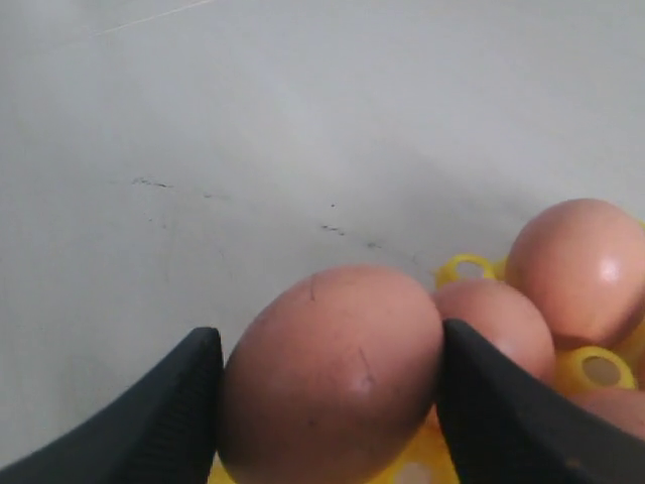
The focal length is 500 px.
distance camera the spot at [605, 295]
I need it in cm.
~14.4 centimetres
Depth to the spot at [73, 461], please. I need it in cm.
~6.7 centimetres
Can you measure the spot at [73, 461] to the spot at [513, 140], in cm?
~28.3 centimetres
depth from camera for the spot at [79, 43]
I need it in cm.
~47.3 centimetres
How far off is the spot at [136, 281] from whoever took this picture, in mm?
~249 millimetres
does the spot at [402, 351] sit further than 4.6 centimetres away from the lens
yes
